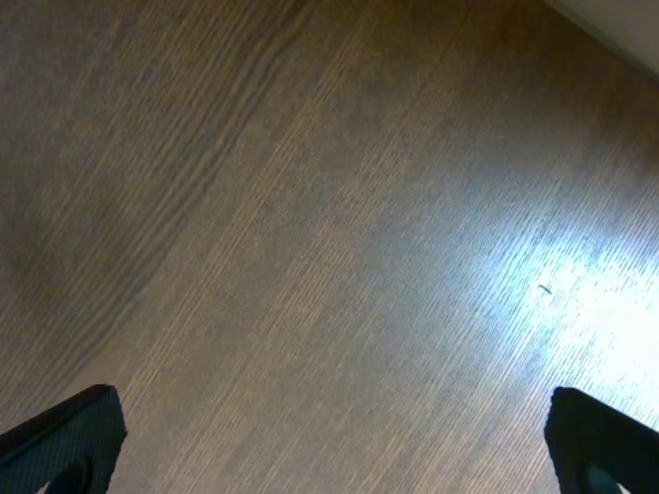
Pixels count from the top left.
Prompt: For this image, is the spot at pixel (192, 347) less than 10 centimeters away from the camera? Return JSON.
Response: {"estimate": false}

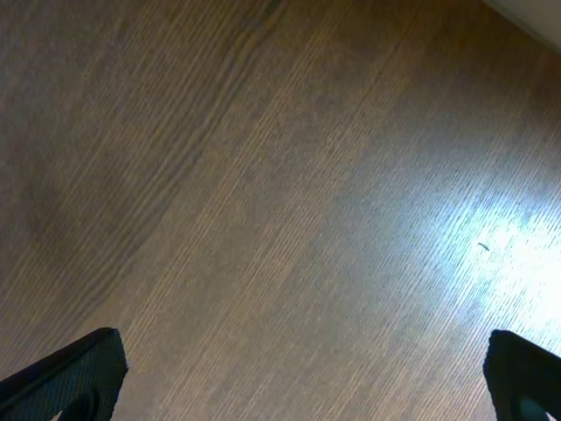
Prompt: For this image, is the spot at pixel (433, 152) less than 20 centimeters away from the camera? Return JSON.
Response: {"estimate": false}

